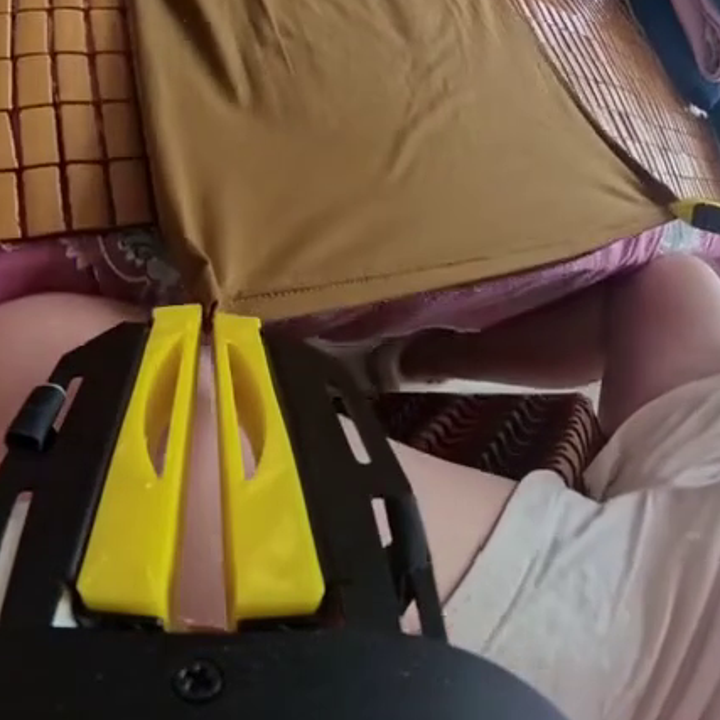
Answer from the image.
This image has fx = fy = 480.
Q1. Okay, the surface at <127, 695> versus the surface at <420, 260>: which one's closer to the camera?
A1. surface at <127, 695>

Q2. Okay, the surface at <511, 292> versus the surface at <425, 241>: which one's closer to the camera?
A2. surface at <425, 241>

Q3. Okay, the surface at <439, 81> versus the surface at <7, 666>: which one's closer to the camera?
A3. surface at <7, 666>

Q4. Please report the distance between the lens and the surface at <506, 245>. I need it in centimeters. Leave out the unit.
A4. 43.2

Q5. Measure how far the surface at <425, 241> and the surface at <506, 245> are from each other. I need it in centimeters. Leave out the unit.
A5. 10.4

